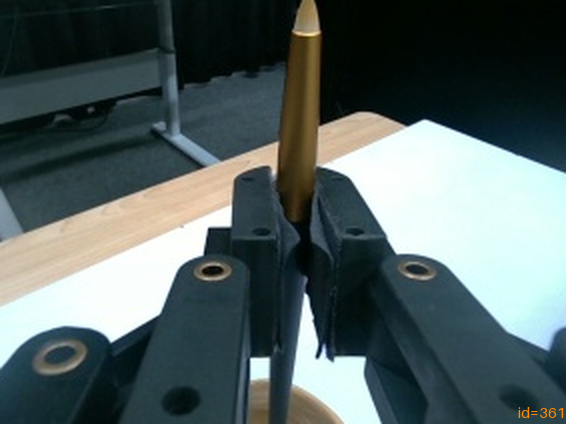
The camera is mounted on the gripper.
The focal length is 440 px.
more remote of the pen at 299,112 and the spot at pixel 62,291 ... the spot at pixel 62,291
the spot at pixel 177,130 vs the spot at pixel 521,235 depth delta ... 148.4 centimeters
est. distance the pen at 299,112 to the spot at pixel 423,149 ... 48.4 centimeters
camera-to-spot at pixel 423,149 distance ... 54.9 centimeters
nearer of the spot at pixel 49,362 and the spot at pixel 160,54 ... the spot at pixel 49,362
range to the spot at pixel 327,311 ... 9.0 centimeters
